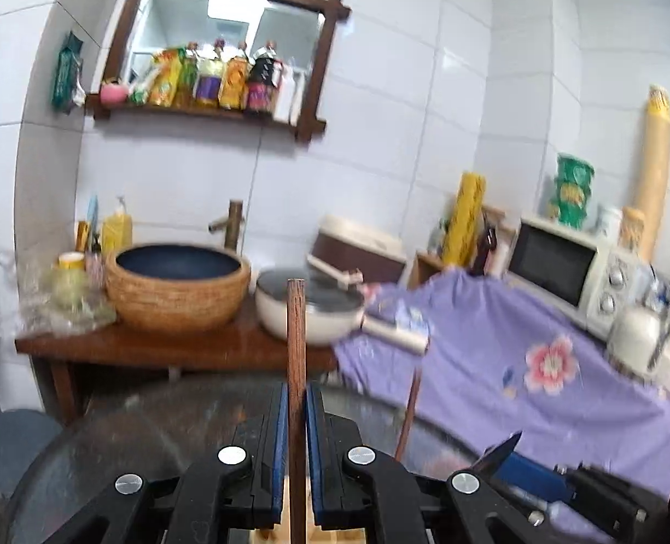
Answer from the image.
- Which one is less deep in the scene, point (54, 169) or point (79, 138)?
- point (54, 169)
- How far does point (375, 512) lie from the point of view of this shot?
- about 5.9 cm
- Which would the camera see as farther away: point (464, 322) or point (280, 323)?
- point (464, 322)
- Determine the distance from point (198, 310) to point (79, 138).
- about 71.3 cm
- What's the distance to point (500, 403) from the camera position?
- about 71.8 cm
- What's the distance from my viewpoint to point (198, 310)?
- about 68.2 cm
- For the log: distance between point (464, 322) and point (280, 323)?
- about 56.8 cm
